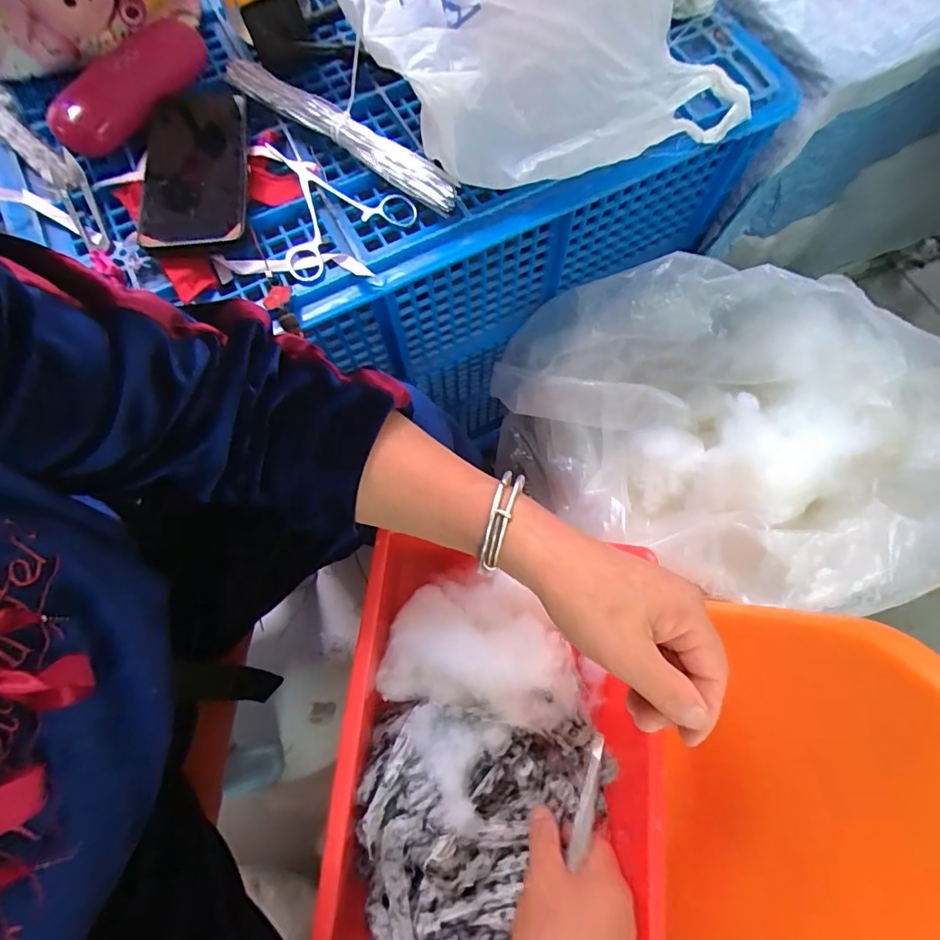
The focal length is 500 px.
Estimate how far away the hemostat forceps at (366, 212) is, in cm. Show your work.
Edges: (258, 150), (417, 219)
True span ≈ 14.2 cm
Span in the image = sqrt((417 - 258)^2 + (219 - 150)^2) = 173 px
Distance = focal length * true span / span in the image = 500 * 14.2 / 173 = 41.0 cm
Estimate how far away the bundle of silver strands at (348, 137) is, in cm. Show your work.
Edges: (227, 64), (456, 200)
True span ≈ 22.2 cm
Span in the image = sqrt((456 - 227)^2 + (200 - 64)^2) = 266 px
Distance = focal length * true span / span in the image = 500 * 22.2 / 266 = 41.7 cm
